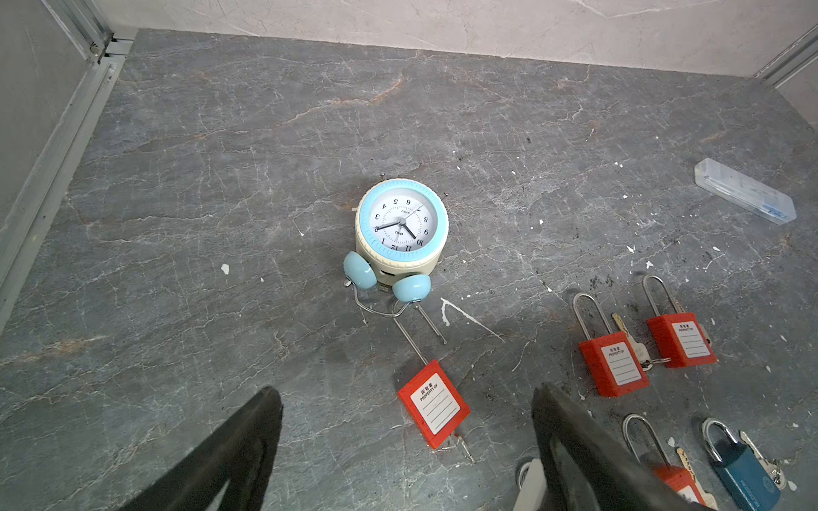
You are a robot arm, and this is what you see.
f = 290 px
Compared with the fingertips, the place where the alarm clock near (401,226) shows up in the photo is higher.
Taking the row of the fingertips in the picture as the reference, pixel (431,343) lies above it.
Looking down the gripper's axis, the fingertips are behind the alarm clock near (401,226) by 16 centimeters.
